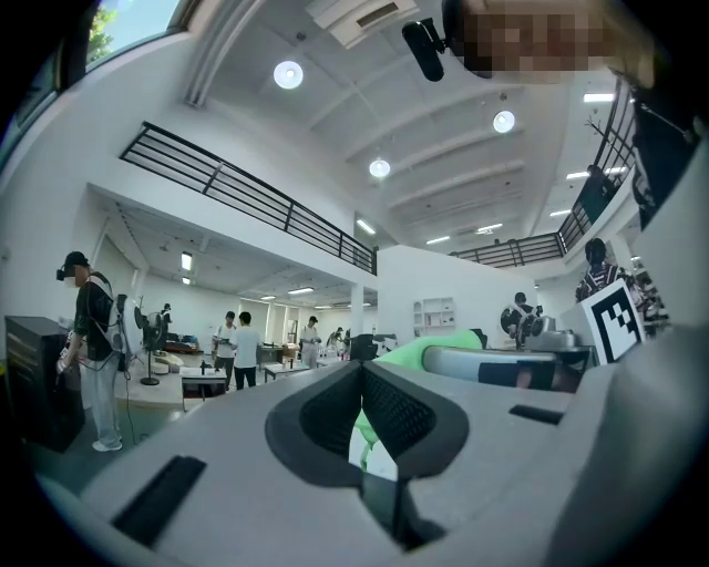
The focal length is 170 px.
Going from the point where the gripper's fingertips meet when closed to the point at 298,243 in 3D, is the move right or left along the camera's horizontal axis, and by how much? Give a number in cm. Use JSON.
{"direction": "left", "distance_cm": 103.4}

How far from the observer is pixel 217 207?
1771 mm

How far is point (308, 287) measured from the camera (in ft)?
14.92

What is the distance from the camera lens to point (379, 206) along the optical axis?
18.777ft

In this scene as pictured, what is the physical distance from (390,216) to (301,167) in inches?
154.85

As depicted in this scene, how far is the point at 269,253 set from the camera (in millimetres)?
2411

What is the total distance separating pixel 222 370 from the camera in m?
1.74

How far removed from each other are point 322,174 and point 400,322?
4.15 metres

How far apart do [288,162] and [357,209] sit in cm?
241.5

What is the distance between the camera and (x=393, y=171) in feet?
15.23

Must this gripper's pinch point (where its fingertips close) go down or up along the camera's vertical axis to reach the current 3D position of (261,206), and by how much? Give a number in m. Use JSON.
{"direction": "up", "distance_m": 1.348}

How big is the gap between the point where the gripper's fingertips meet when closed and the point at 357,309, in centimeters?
390.2

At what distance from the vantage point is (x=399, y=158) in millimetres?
4259

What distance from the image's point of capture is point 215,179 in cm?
185.5

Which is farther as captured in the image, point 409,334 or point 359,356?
point 409,334

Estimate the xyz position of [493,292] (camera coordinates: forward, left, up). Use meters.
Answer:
(3.041, -2.961, -0.247)

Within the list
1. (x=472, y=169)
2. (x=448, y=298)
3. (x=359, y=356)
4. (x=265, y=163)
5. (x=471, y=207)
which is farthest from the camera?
(x=471, y=207)

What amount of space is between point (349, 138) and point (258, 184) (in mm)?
2932

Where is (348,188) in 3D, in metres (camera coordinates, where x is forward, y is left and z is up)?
(4.477, 0.242, 2.688)

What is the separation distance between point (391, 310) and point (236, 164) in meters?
4.52

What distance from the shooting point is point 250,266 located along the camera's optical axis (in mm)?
3422

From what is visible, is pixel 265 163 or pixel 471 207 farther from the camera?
pixel 471 207

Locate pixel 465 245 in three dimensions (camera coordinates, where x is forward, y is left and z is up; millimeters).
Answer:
(7374, -5407, 1805)

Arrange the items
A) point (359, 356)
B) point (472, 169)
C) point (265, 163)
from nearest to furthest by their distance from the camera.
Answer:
1. point (359, 356)
2. point (265, 163)
3. point (472, 169)

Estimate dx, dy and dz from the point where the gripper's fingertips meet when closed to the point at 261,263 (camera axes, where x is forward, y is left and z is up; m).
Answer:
(3.162, 2.020, 0.449)

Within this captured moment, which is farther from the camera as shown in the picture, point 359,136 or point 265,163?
point 359,136

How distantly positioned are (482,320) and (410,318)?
161.1 centimetres
